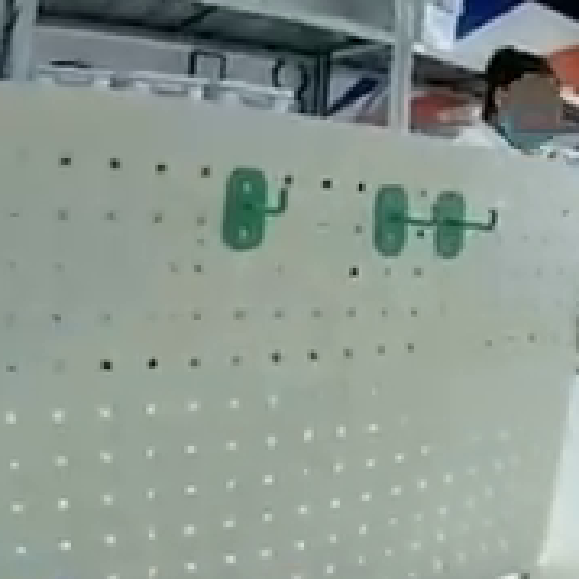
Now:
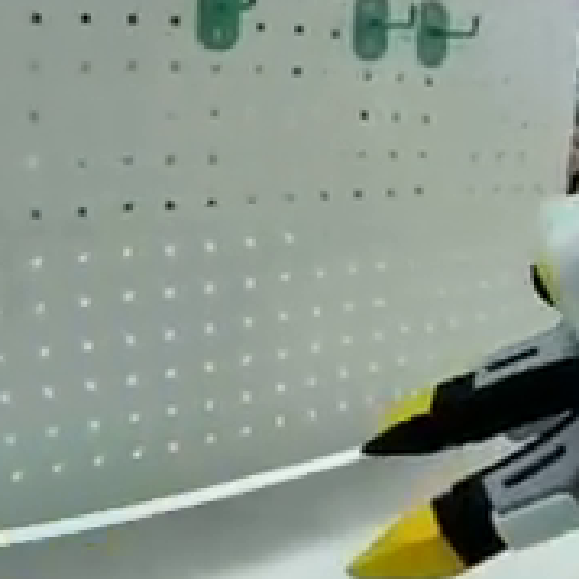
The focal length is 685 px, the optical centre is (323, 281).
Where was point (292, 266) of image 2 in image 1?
[312, 460]
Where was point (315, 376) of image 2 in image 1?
[333, 564]
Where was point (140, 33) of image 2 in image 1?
[166, 232]
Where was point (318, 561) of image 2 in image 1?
out of view
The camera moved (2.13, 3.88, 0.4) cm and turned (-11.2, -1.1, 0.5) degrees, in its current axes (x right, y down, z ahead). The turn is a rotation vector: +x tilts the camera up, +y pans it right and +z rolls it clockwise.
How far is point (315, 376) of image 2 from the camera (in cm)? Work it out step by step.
In image 1: (333, 564)
Lens distortion: too large to triangulate
Depth ≈ 46.8 cm
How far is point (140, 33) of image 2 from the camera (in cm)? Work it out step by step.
In image 1: (166, 232)
Lens distortion: too large to triangulate
Depth ≈ 33.8 cm
